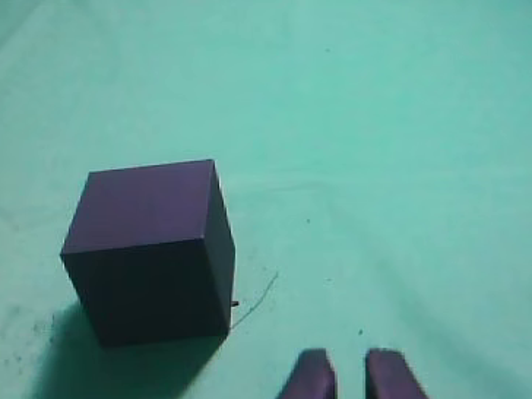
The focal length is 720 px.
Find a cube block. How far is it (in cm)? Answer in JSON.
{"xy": [152, 249], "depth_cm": 26.4}
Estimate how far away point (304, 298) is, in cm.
30.7
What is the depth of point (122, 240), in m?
0.266
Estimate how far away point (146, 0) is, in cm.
61.9
